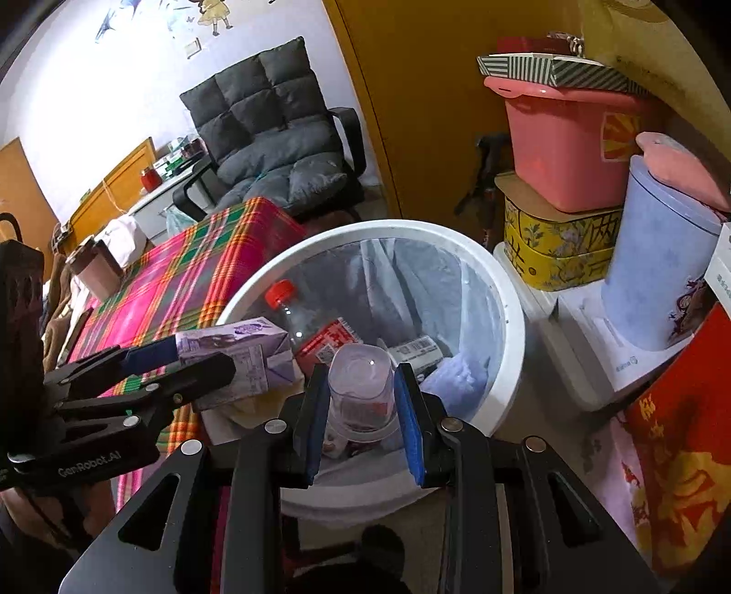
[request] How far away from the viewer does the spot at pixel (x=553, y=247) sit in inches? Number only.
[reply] 15.0
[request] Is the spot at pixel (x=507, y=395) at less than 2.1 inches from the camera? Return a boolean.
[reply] False
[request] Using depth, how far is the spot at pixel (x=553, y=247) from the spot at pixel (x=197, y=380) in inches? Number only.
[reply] 19.8
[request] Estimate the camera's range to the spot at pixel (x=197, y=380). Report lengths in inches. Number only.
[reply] 4.5
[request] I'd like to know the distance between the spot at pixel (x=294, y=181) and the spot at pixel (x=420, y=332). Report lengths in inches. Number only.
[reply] 18.4
